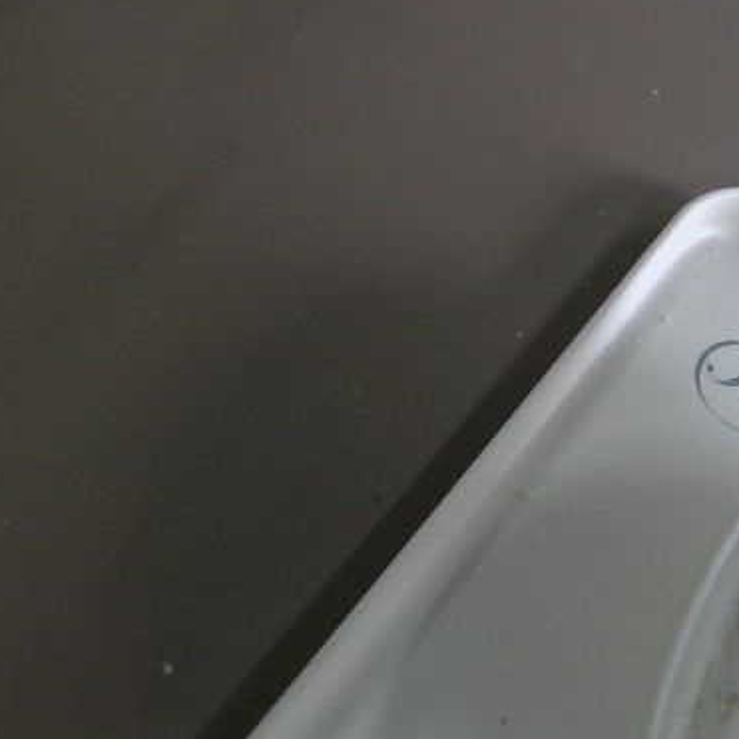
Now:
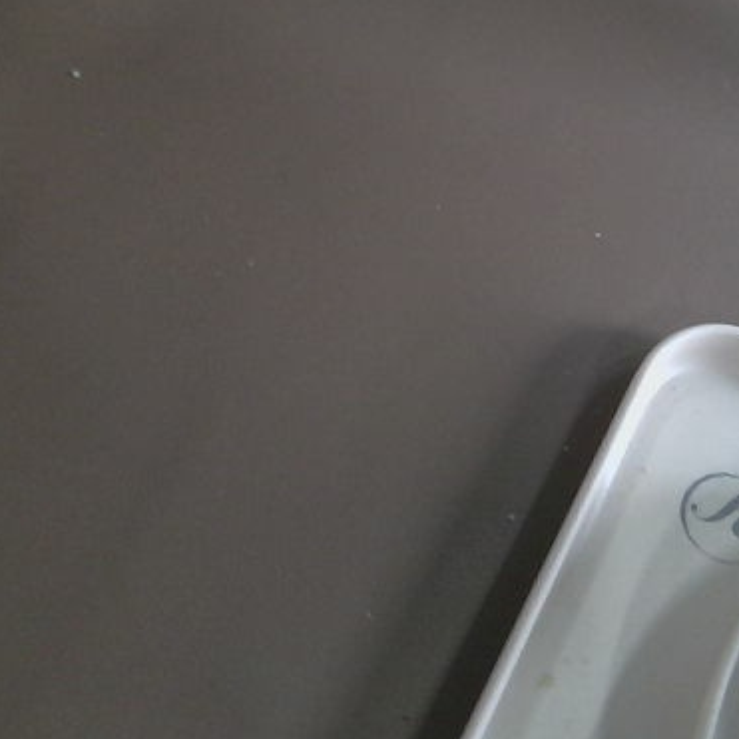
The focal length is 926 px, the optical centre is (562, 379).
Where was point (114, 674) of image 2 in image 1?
[93, 386]
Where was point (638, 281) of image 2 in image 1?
[689, 143]
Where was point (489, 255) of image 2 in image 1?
[539, 85]
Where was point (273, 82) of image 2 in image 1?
out of view
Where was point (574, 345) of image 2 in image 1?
[613, 188]
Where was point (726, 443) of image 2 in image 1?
out of view
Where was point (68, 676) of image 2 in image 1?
[47, 377]
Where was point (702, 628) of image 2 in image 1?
[699, 485]
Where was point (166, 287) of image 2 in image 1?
[209, 42]
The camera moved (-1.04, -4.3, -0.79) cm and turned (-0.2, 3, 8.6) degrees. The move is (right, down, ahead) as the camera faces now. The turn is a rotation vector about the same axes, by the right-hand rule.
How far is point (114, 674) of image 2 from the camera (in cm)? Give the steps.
In image 1: (93, 386)
Lens distortion: small
Corrected for the turn = (93, 386) rotated by (0.2, -3, -8.6) degrees = (37, 459)
Parallax in y = 459 - 674 = -215 px
Pixels from centre = 459 - 379 = 80 px
Depth = (focal length * move down - pixels from centre * move ahead) / parallax = (926 * (-4.3) - 80 * (-0.79)) / (-215) = (-3981.8 - (-63.2)) / (-215) = -3918.6 / (-215) = 18.2 cm
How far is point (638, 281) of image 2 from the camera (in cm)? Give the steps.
In image 1: (689, 143)
Lens distortion: small
Corrected for the turn = (689, 143) rotated by (0.2, -3, -8.6) degrees = (603, 128)
Parallax in y = 128 - 281 = -153 px
Pixels from centre = 128 - 379 = -251 px
Depth = (focal length * move down - pixels from centre * move ahead) / parallax = (926 * (-4.3) - (-251) * (-0.79)) / (-153) = (-3981.8 - 198.29) / (-153) = -4180.09 / (-153) = 27.3 cm
